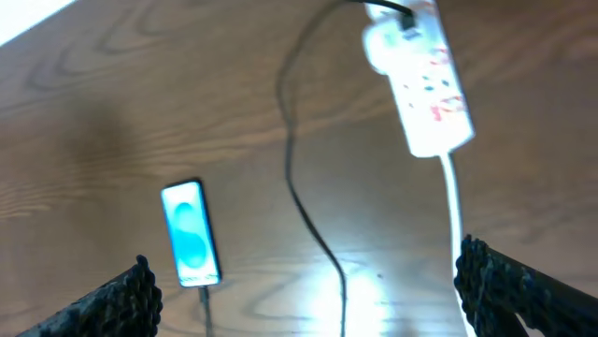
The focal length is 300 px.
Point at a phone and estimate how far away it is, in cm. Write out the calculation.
Pixel: (183, 197)
Edges: (179, 181), (201, 286)
Apparent size = √((201 − 179)² + (286 − 181)²) = 107 px
Actual size ≈ 16.3 cm
Distance = focal length × actual size ÷ apparent size = 300 × 16.3 ÷ 107 = 45.7 cm
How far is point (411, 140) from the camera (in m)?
0.336
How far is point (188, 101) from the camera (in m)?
0.466
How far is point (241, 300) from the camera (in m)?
0.444
